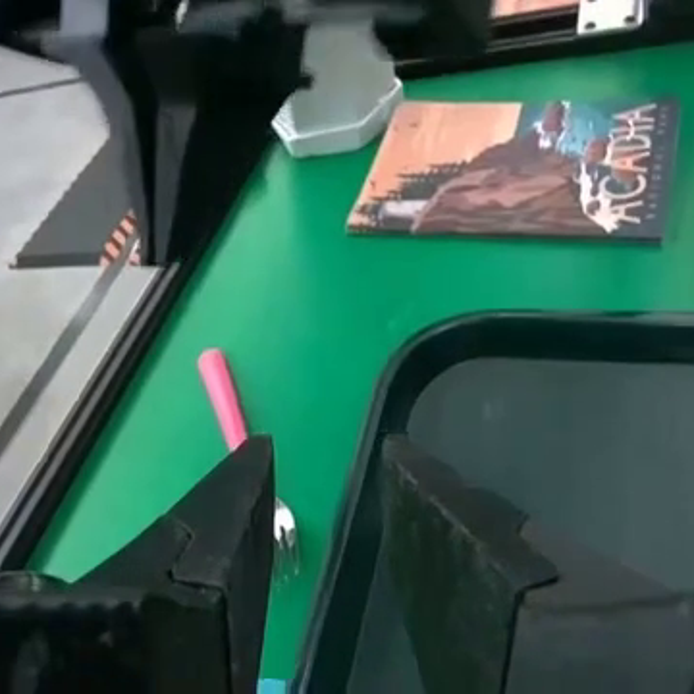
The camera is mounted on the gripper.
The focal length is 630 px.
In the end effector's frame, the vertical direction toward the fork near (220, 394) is down.
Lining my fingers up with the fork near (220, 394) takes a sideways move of 4 cm left.
